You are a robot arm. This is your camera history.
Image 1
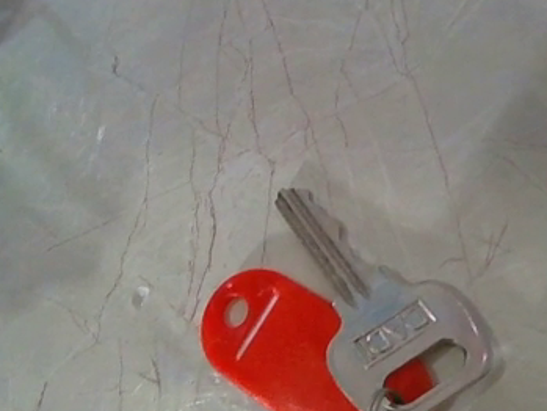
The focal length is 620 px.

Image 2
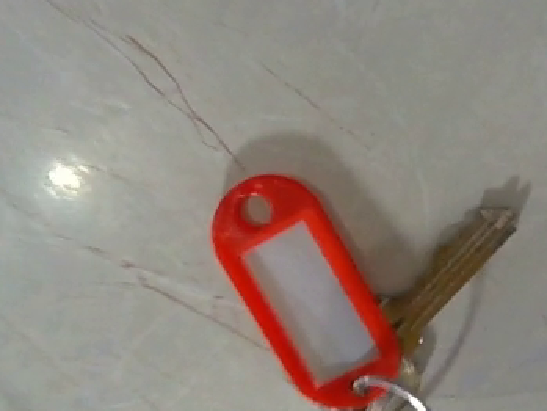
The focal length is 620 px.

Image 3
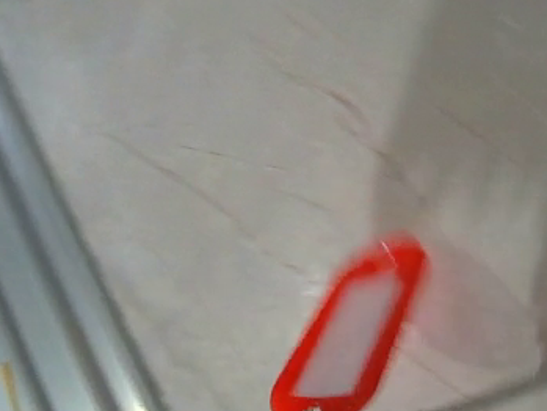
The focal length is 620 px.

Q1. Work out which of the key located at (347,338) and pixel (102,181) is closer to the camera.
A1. The key located at (347,338)

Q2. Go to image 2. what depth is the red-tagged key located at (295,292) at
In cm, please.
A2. 11.9 centimetres

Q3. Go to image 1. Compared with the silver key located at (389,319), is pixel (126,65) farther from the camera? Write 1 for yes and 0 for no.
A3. 1

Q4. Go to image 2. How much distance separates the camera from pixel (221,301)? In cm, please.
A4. 12.2 centimetres

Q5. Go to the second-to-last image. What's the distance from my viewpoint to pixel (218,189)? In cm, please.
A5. 11.7 centimetres

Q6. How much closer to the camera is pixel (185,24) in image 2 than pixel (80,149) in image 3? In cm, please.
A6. 8.2 centimetres

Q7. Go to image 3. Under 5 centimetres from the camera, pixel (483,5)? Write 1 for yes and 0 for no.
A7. 0

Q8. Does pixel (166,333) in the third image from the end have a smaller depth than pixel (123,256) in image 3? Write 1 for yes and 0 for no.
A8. 1

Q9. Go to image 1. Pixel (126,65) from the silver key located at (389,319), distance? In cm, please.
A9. 10.1 centimetres

